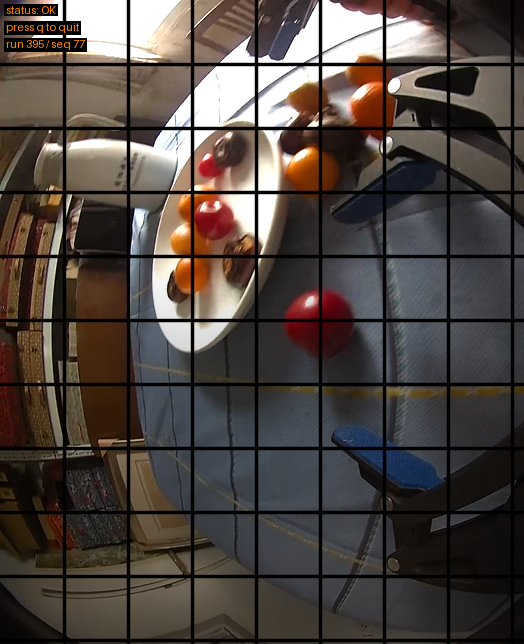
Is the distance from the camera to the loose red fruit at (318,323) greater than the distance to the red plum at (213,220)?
Nope

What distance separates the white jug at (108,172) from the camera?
Around 32.1 cm.

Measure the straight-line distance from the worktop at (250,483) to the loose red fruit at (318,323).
I'd say 19.6 cm.

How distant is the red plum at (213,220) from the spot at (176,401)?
26.8 cm

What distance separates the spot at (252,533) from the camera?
That's 21.7 cm.

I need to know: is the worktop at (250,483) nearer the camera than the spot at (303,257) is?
Nope

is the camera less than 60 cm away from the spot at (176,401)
Yep

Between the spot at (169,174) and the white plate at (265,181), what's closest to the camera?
The white plate at (265,181) is closest.

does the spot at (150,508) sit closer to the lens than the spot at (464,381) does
Nope

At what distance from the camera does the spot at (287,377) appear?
Somewhere near 19.1 cm.

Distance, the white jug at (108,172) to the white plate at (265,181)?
34.6 cm

